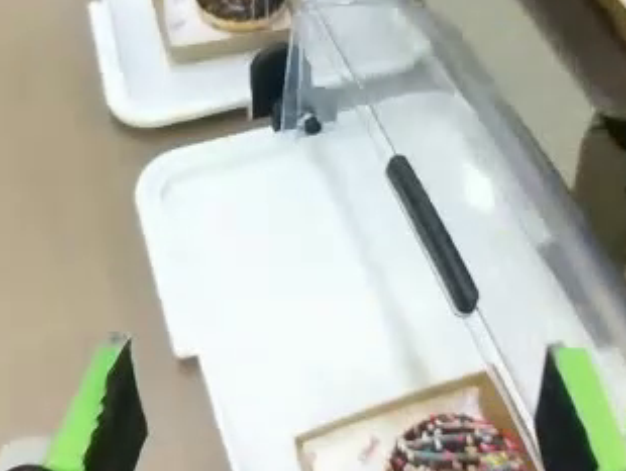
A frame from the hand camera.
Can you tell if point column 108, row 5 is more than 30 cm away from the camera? Yes.
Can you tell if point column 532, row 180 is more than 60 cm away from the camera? No.
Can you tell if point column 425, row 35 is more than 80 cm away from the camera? No.
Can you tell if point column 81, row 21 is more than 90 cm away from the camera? No.
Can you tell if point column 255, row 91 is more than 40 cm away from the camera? Yes.
